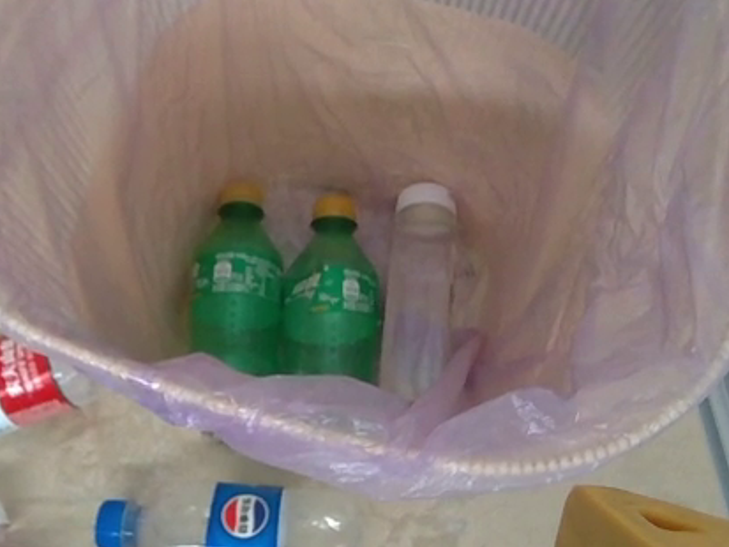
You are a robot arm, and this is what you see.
Is the bin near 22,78 less than 0.13 m from where the fingers end?
Answer: no
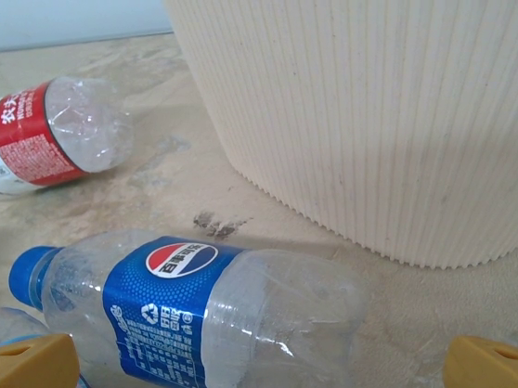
Is the red label near 45,135 less than 0.08 m from where the fingers end?
Answer: no
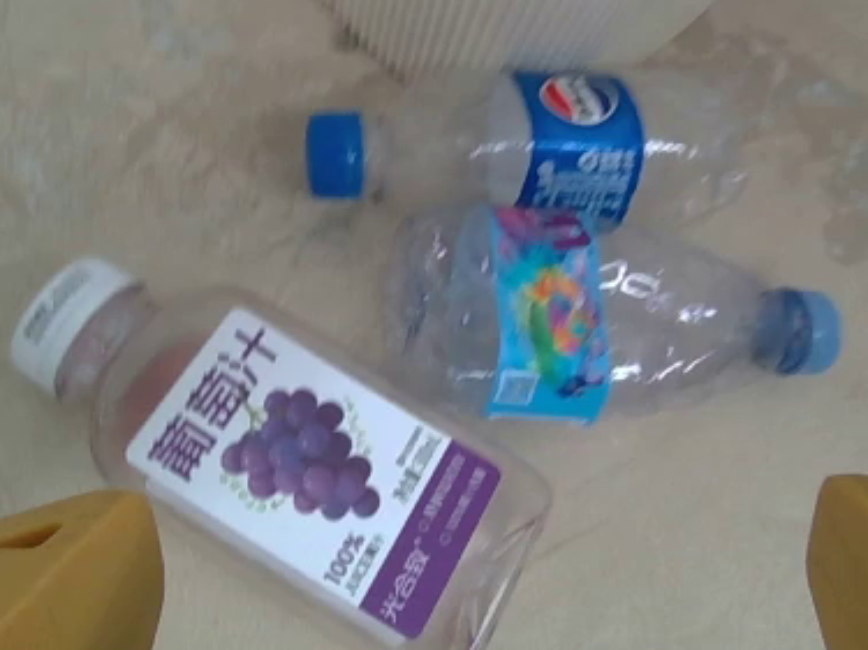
Is the Pepsi bottle near 554,142 less than 0.12 m from where the fingers end?
Answer: no
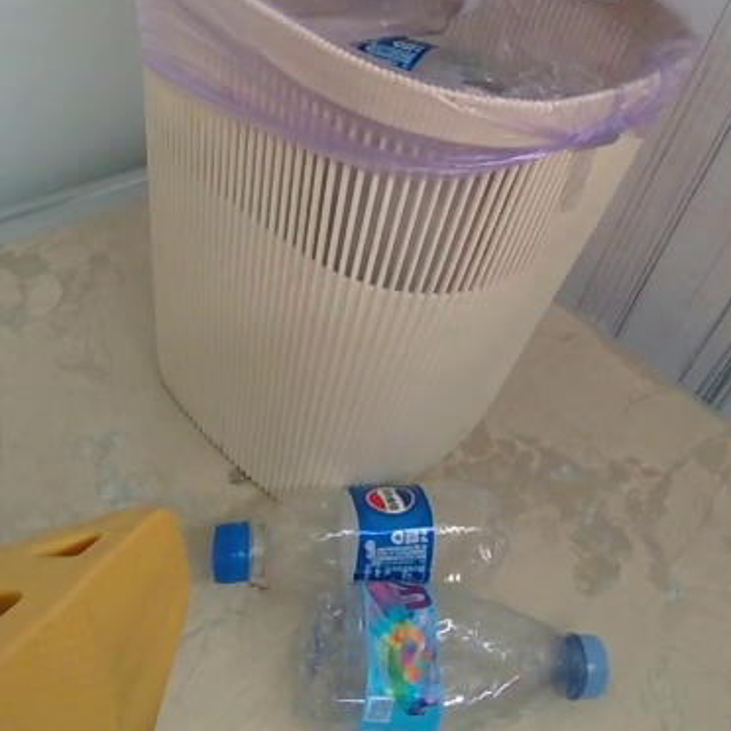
Is the colourful label near 433,653 less than 0.1 m from where the fingers end?
Answer: no
